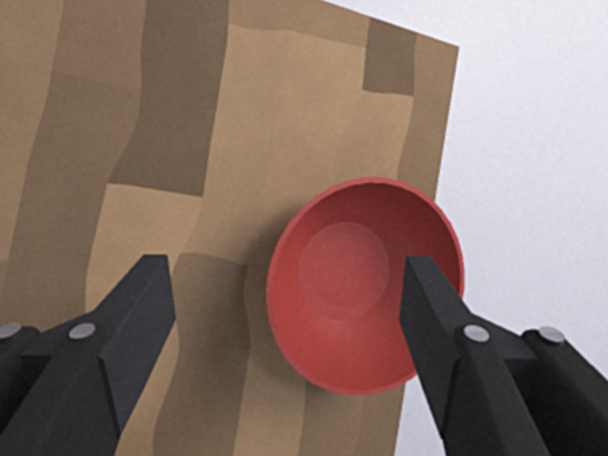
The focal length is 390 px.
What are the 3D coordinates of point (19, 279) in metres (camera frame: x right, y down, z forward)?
(-0.148, 0.026, 0.207)

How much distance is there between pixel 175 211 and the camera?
0.741ft

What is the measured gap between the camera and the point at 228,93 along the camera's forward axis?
22.7 centimetres

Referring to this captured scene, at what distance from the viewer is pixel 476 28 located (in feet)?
0.903

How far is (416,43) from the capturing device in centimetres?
26.0

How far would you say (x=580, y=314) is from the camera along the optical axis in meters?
0.330

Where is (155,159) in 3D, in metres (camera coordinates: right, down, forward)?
(-0.084, -0.039, 0.220)

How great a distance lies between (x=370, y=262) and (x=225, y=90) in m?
0.142

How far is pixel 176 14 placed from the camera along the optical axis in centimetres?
21.4

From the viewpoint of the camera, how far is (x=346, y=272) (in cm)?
25.8

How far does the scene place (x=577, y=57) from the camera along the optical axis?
306 millimetres

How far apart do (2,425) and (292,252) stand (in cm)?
16.9

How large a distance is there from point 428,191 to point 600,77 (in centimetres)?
18.9
